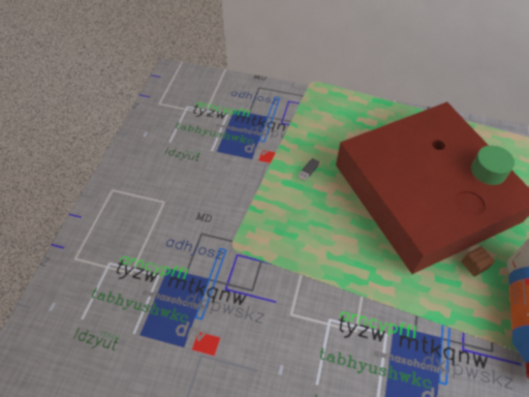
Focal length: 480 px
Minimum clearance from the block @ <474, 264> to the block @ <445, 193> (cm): 1
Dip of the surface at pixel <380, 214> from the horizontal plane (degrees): 90
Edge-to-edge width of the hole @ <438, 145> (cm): 2
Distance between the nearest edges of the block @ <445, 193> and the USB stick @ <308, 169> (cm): 2
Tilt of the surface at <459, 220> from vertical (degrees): 89
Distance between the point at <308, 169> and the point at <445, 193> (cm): 18
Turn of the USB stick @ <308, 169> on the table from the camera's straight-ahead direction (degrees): 35
